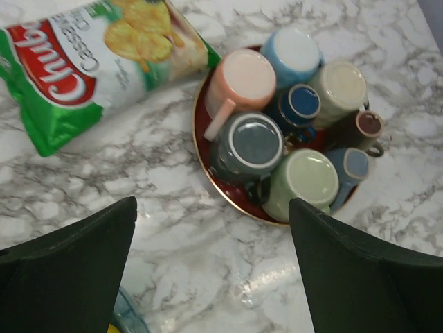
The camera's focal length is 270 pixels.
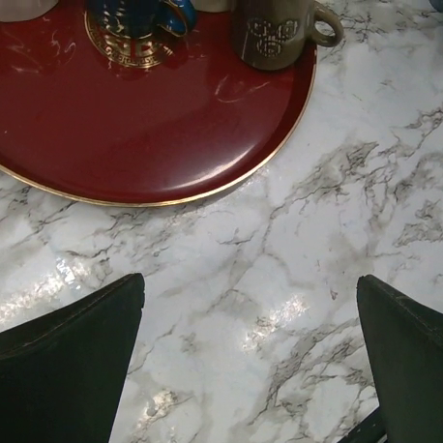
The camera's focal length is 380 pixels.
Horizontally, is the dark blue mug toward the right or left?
left
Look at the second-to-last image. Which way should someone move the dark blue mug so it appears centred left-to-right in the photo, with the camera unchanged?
left
